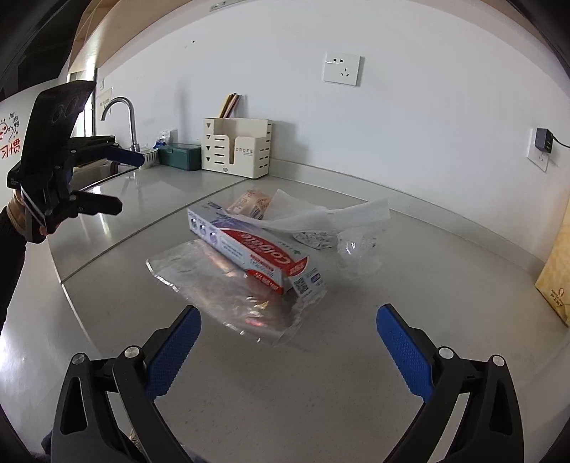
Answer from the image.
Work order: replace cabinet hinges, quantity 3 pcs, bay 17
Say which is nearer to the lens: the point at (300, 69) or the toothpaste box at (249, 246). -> the toothpaste box at (249, 246)
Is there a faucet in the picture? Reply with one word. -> Yes
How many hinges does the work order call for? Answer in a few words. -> 3 pcs
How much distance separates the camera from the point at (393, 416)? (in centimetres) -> 12.9cm
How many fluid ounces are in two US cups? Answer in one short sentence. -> Two US cups contain 16 fluid ounces.
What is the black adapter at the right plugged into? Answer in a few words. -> A wall outlet
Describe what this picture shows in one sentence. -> A Colgate box lies among pieces of clear and white plastic packaging on a grey countertop, with gripper fingers in the foreground and another black gripper held by a hand at the left.
